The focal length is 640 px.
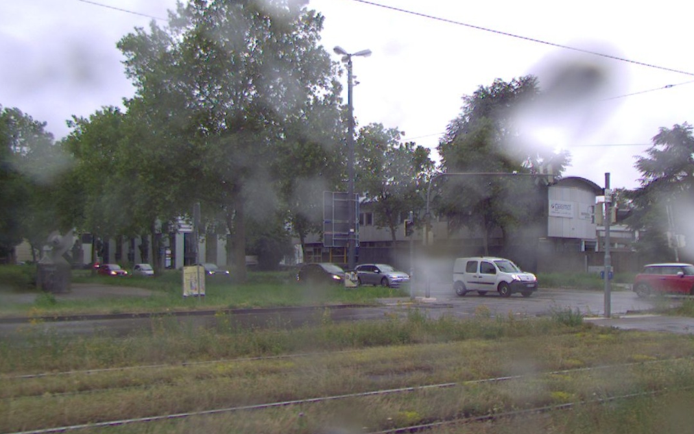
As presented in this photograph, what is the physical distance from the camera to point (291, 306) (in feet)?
62.5

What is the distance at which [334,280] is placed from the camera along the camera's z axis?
1384 inches

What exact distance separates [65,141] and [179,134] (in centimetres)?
2343

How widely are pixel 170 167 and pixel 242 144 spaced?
14.2 feet

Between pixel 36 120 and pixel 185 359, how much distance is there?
71162 millimetres

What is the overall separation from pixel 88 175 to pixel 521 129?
36.0 metres

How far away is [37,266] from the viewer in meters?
33.7

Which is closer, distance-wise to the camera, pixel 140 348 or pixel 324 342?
pixel 140 348

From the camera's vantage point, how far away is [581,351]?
930 centimetres

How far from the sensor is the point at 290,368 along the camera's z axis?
8.10 metres

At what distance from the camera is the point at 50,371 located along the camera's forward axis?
8096mm

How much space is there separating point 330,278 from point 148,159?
11.6m

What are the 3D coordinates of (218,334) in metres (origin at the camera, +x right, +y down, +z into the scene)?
(-2.17, 1.93, 10.87)

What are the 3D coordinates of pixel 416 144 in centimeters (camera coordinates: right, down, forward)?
(653, -641, 5996)

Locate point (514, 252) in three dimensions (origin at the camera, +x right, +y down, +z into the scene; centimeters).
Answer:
(1683, 341, 6341)

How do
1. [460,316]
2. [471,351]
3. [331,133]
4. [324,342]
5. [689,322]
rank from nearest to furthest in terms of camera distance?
1. [471,351]
2. [324,342]
3. [460,316]
4. [689,322]
5. [331,133]

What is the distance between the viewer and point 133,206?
126 ft

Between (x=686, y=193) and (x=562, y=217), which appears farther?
(x=562, y=217)

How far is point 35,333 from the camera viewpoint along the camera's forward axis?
975cm

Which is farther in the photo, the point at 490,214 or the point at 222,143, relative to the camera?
the point at 490,214

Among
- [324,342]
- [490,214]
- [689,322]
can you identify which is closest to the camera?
[324,342]

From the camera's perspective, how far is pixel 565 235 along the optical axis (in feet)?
224

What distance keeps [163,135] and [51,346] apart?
3106 centimetres
